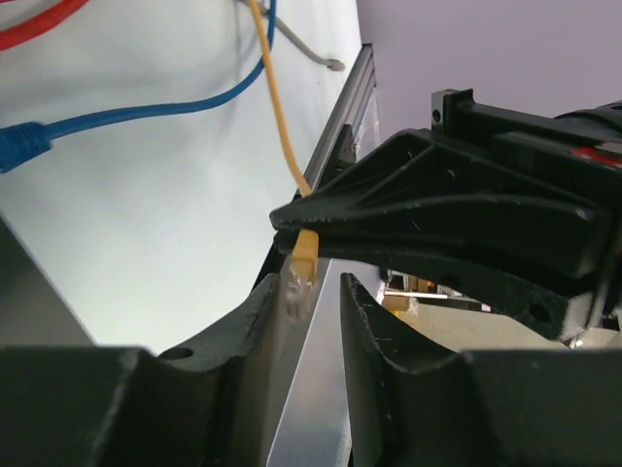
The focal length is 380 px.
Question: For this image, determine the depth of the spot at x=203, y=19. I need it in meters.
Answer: 0.252 metres

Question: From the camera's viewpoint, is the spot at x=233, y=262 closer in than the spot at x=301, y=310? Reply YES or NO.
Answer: NO

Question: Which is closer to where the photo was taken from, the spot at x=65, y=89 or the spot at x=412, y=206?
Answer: The spot at x=412, y=206

